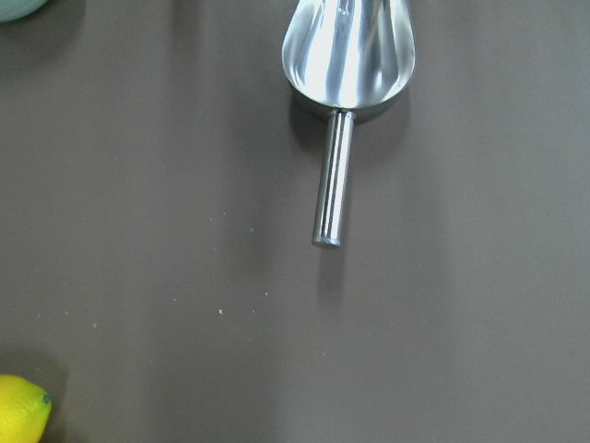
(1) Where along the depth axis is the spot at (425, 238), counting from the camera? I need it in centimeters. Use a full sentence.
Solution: The range from the camera to the spot at (425, 238) is 32.3 centimeters.
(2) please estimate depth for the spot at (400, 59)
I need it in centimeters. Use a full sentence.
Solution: In camera coordinates, the spot at (400, 59) has a depth of 31.0 centimeters.
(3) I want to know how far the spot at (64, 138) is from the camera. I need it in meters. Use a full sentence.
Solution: The spot at (64, 138) appears at a camera distance of 0.350 meters.
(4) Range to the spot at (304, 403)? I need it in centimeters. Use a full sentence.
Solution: The depth of the spot at (304, 403) is 30.9 centimeters.
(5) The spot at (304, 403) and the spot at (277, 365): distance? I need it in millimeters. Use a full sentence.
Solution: The 3D distance between the spot at (304, 403) and the spot at (277, 365) comes to 33 millimeters.
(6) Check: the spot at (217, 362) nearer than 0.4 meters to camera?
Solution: Yes.
